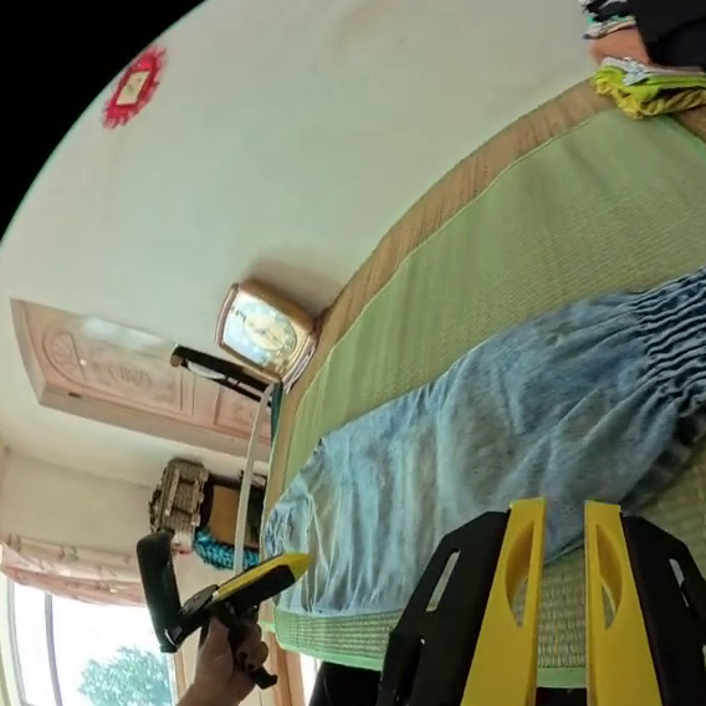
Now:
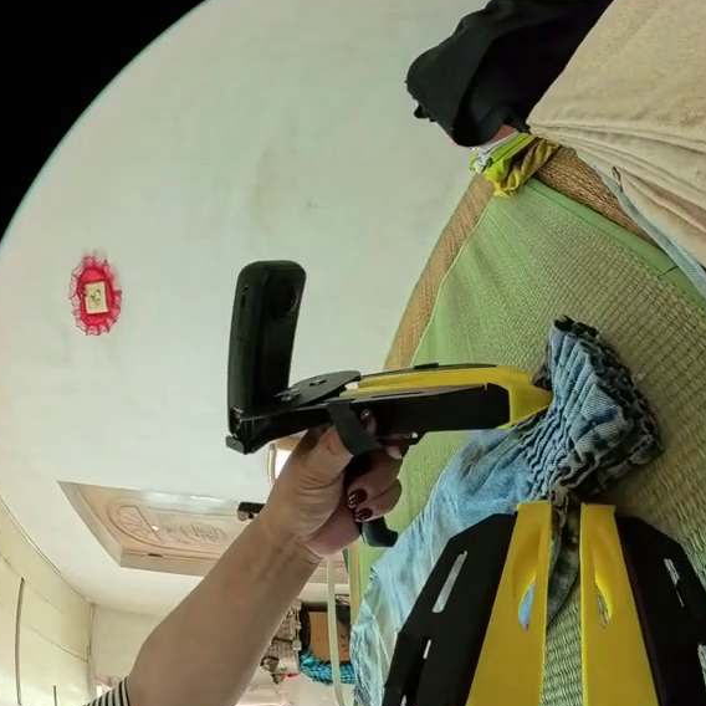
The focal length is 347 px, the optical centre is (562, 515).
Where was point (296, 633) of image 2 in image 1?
[197, 506]
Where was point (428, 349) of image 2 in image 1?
[467, 224]
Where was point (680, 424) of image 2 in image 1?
out of view
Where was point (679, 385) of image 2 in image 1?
out of view
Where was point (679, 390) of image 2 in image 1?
out of view
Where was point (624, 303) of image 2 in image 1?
out of view
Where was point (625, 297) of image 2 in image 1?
out of view
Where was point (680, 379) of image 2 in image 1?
out of view
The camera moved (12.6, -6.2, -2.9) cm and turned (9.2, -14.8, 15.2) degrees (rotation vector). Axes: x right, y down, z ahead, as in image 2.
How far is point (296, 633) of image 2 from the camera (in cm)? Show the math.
Same point in image 1: (197, 506)
Lens distortion: too large to triangulate
Depth: about 235.5 cm
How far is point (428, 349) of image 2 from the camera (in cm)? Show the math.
Same point in image 1: (467, 224)
Lens distortion: too large to triangulate
Depth: about 63.9 cm
